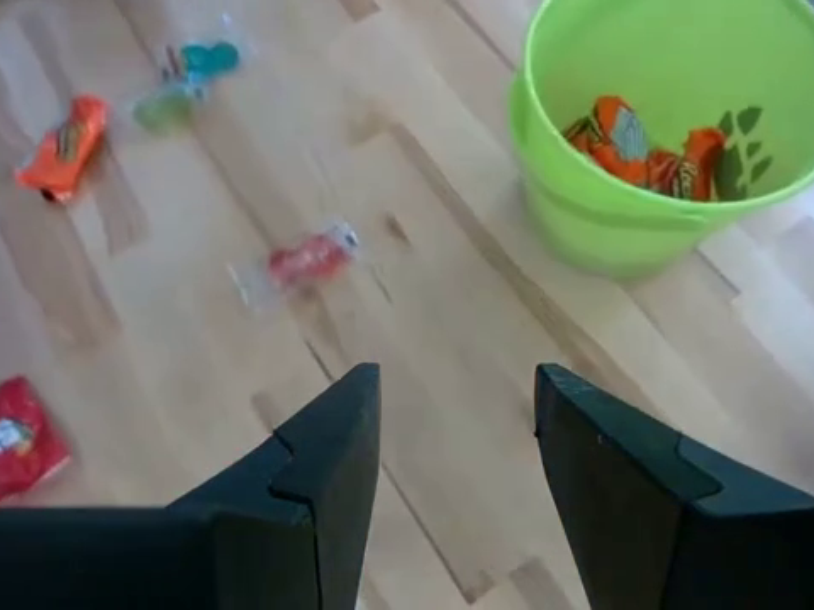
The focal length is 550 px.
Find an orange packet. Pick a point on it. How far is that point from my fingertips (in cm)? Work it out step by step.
Where the fingertips would meet: pixel (474, 397), depth ≈ 10.9 cm
Orange packet: pixel (51, 175), depth ≈ 35.4 cm
Ahead = object depth - fingertip depth = 35.4 - 10.9 = 24.5 cm
Right of the fingertips ≈ -24.9 cm
Down from the fingertips ≈ -10.1 cm
Straight-line distance = sqrt(ahead^2 + right^2 + down^2) = sqrt(24.5^2 + (-24.9)^2 + (-10.1)^2) = 36.4 cm
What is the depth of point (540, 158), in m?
0.254
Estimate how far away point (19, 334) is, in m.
0.331
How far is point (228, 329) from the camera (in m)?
0.329
